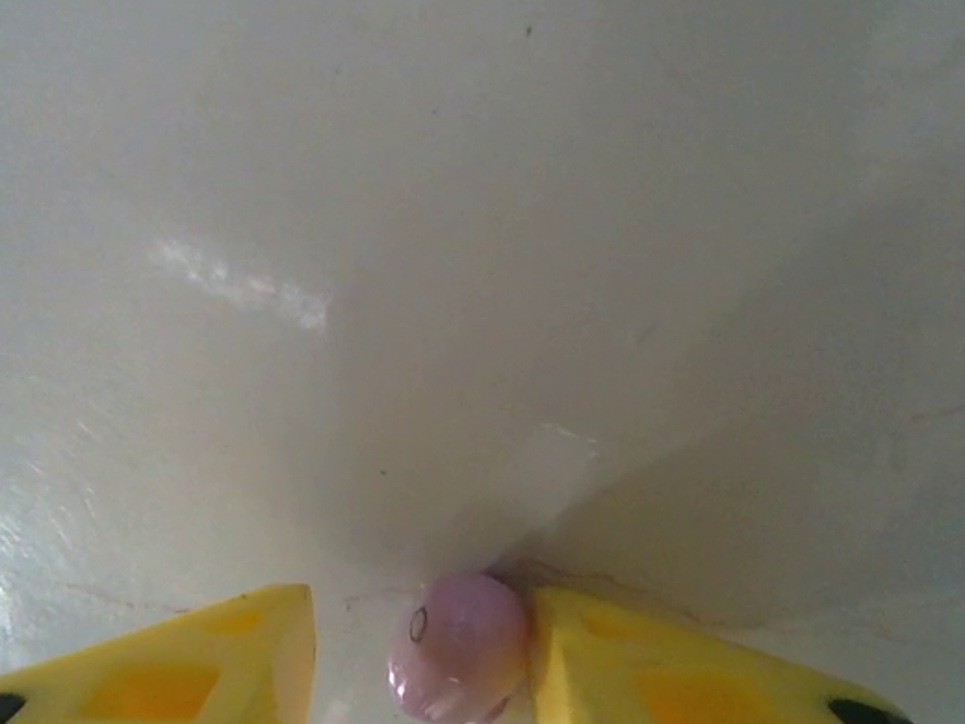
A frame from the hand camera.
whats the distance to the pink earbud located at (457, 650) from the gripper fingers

0.5 inches

